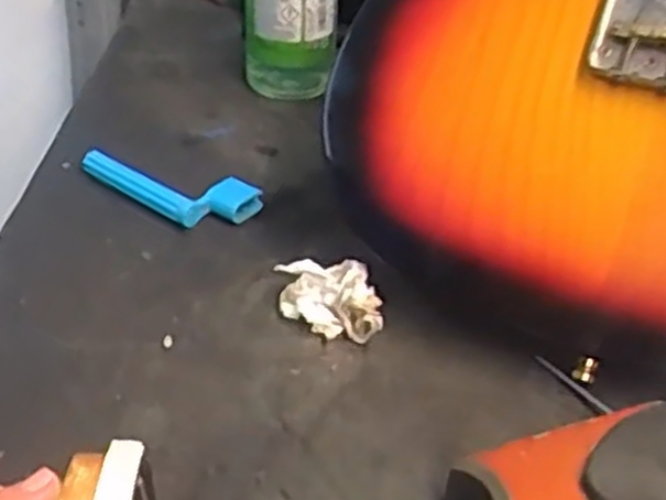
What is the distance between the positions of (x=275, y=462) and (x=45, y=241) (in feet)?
0.677

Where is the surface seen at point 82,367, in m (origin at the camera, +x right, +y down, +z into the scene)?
(-0.116, 0.054, 0.406)

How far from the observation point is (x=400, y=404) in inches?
15.74

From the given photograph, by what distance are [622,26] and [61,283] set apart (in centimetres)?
30.6

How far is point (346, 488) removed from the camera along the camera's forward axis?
14.25 inches

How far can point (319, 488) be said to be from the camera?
1.187ft

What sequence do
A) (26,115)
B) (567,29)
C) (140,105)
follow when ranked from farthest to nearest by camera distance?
1. (26,115)
2. (140,105)
3. (567,29)

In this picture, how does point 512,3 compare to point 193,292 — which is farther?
point 193,292

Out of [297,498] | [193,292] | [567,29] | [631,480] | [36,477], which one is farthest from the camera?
[193,292]

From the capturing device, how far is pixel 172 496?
1.167 feet

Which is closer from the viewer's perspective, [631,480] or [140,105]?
[631,480]

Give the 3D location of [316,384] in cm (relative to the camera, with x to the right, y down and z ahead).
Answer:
(-0.8, 6.3, 40.7)

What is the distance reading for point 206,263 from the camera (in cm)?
47.8

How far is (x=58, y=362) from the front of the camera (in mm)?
410

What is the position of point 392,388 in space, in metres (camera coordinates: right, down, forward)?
(0.028, 0.064, 0.408)

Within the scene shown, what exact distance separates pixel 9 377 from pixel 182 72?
1.033 feet

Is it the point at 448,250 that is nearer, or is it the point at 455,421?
the point at 455,421

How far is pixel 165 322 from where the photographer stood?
0.434 metres

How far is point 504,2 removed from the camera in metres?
0.413

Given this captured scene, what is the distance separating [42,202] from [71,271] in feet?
0.235

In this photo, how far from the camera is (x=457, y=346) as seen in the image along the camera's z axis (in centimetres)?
43.0

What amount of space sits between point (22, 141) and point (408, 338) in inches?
22.80
